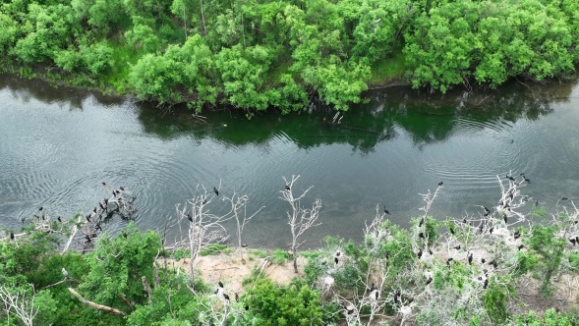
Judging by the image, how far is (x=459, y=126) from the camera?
35709 mm

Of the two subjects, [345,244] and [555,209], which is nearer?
[345,244]

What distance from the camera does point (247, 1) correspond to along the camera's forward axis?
35833 mm

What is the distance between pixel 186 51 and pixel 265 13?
20.9ft

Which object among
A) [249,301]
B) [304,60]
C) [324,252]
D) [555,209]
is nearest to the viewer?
[249,301]

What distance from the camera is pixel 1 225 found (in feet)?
96.4

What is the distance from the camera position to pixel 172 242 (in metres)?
29.2

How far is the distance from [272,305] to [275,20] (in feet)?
74.6

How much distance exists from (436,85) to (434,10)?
5620mm

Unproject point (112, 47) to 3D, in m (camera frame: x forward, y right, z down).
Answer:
(40.62, -14.65, -9.56)

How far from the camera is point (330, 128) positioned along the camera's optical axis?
119 feet

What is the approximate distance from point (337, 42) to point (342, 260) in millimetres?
17607

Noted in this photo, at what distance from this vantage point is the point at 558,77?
39508 mm

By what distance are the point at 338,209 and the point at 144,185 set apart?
41.1 ft

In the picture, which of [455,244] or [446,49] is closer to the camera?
[455,244]

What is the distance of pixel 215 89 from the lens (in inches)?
1388

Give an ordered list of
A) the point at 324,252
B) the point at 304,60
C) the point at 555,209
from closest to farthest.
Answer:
1. the point at 324,252
2. the point at 555,209
3. the point at 304,60

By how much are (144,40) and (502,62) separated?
27.0 m

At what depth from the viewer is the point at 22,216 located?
1173 inches

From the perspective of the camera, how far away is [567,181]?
30.9 metres

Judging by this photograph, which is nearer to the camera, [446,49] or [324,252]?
[324,252]

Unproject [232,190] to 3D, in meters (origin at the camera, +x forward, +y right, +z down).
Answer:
(31.38, -3.66, 1.80)

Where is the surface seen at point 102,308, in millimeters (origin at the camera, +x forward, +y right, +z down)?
(22621, -8634, 6750)
